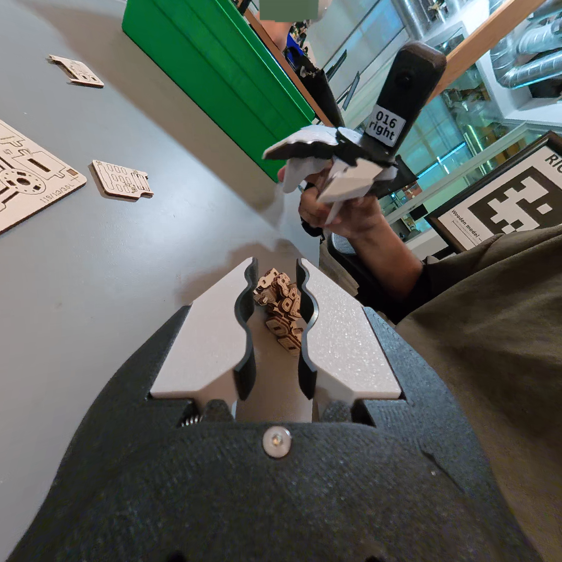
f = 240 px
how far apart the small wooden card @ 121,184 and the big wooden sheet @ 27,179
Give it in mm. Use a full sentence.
The segment joining the small wooden card @ 121,184 and the big wooden sheet @ 27,179 has a length of 50 millimetres.
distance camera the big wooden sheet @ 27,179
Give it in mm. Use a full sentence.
The camera sees the big wooden sheet @ 27,179 at a depth of 124 millimetres.
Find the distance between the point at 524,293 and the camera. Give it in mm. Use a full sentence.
The estimated depth of the point at 524,293 from the camera is 245 millimetres.
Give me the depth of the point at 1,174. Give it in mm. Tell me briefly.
The depth of the point at 1,174 is 117 millimetres.
